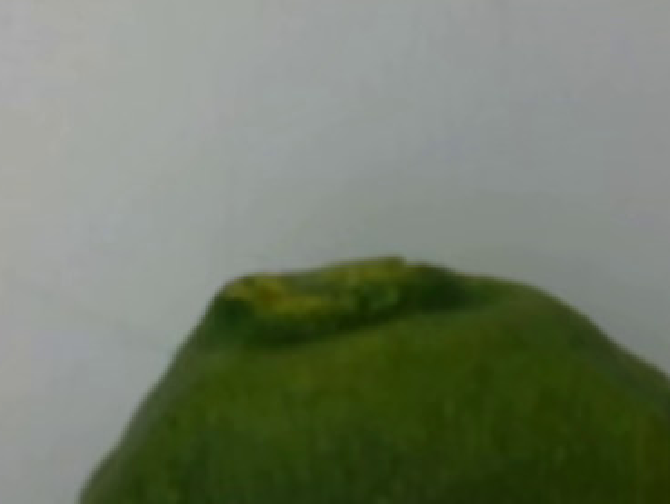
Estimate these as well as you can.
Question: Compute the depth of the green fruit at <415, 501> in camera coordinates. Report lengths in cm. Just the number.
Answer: 7.6

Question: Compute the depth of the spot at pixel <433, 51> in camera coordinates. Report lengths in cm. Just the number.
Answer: 13.5

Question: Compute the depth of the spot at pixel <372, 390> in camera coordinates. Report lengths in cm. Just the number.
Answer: 8.2

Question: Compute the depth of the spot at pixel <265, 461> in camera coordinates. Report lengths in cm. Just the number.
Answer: 8.0

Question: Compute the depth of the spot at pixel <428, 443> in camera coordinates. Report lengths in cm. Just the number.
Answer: 7.9

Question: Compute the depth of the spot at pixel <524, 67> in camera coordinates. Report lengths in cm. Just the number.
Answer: 13.6

